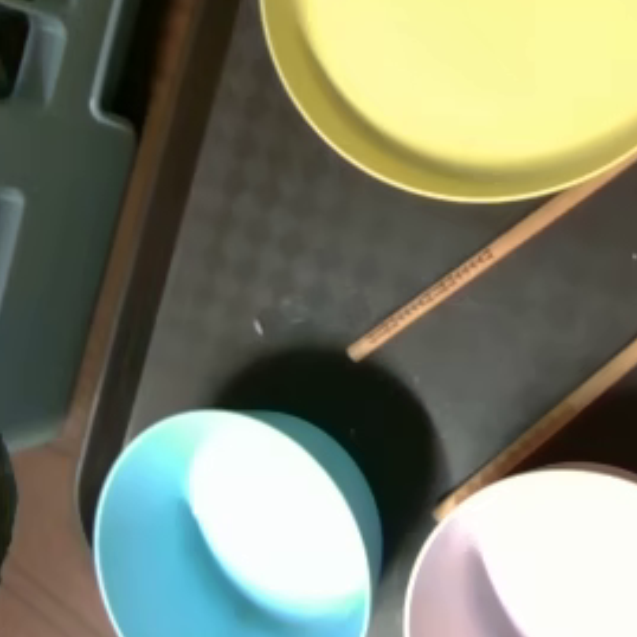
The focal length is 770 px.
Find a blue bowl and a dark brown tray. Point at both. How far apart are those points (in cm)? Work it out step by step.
Blue bowl: at (237, 536), depth ≈ 33.7 cm
Dark brown tray: at (285, 252), depth ≈ 33.1 cm
Difference in the image plane ≈ 12.7 cm
Depth difference = 33.7 - 33.1 = 0.6 cm
Straight-line distance = sqrt(difference in the image plane^2 + depth difference^2) = sqrt(12.7^2 + 0.6^2) = 12.7 cm
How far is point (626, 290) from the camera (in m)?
0.284
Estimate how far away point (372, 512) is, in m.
0.302
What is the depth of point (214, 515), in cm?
34.0
